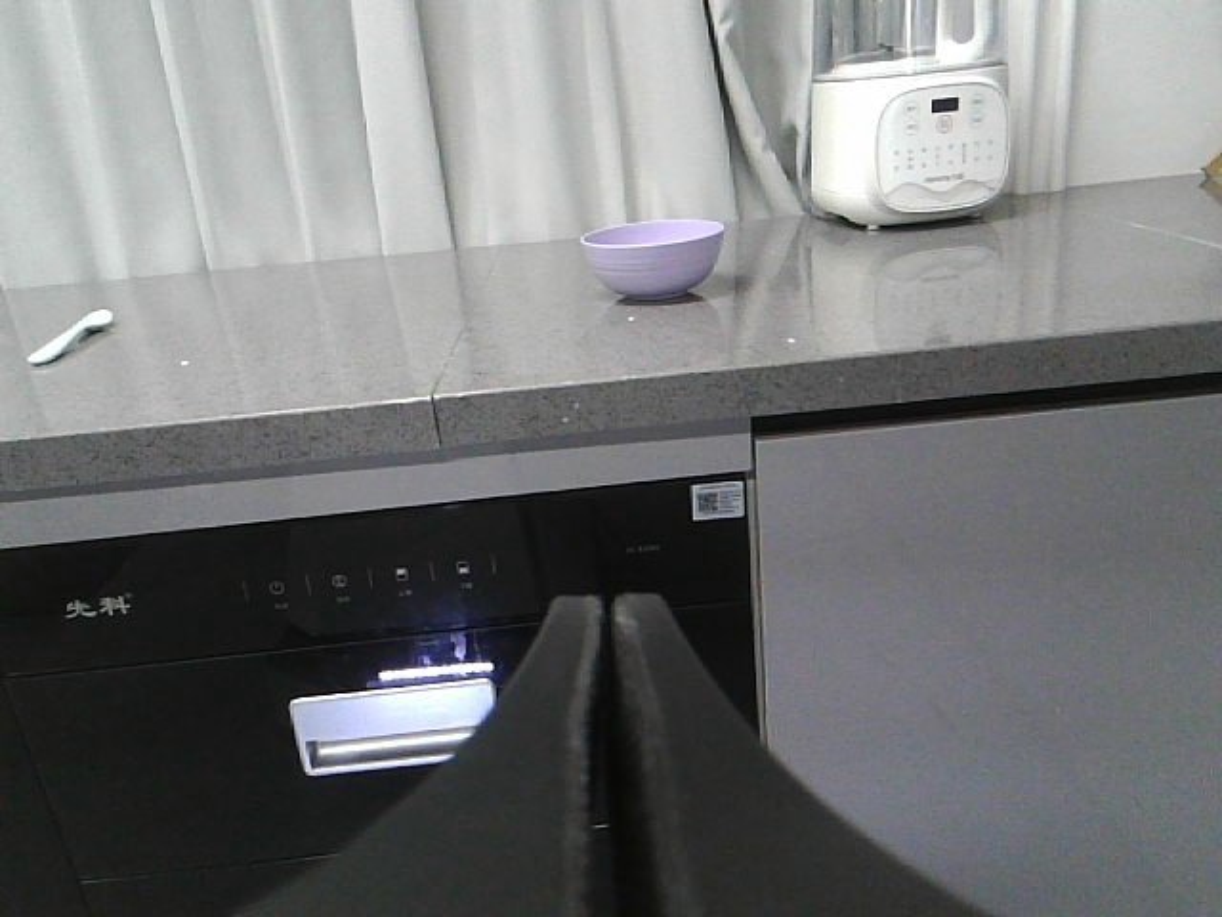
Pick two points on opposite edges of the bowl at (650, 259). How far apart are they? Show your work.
True span ≈ 11.4 cm
Endpoints: (589, 259), (715, 259)
Span in pixels = 715 − 589 = 126 px
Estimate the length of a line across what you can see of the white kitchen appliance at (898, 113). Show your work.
True span ≈ 21.8 cm
Endpoints: (812, 113), (1007, 113)
Span in pixels = 1007 − 812 = 195 px
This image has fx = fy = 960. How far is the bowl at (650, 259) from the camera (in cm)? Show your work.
Depth = focal length × true span / span in pixels = 960 × 11.4 / 126 = 86.9 cm
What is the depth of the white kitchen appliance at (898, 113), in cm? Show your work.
Depth = focal length × true span / span in pixels = 960 × 21.8 / 195 = 107.3 cm
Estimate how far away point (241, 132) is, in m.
1.236
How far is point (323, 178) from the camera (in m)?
1.252
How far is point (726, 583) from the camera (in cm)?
75.9
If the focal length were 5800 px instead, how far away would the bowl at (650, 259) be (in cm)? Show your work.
Depth = focal length × true span / span in pixels = 5800 × 11.4 / 126 = 524.8 cm
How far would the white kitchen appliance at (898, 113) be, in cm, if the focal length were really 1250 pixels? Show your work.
Depth = focal length × true span / span in pixels = 1250 × 21.8 / 195 = 139.7 cm
